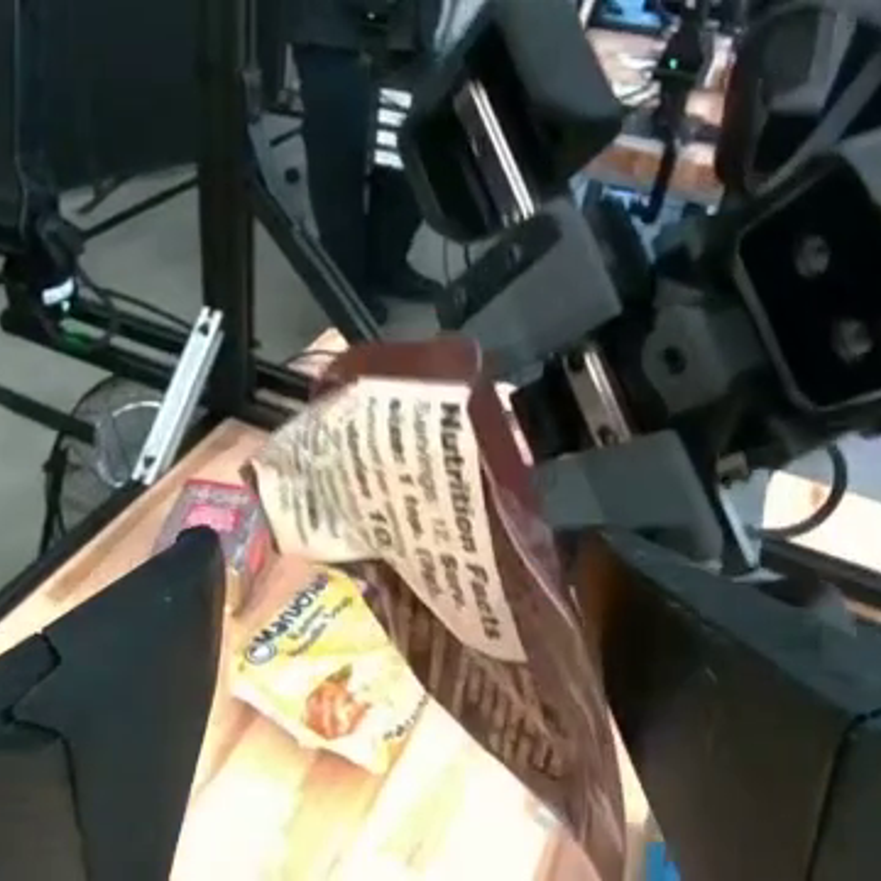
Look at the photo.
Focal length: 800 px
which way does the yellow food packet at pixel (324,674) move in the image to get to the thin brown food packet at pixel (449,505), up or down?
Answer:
up
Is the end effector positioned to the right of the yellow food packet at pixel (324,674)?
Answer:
Yes
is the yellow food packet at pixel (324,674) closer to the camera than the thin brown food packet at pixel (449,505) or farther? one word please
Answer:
farther
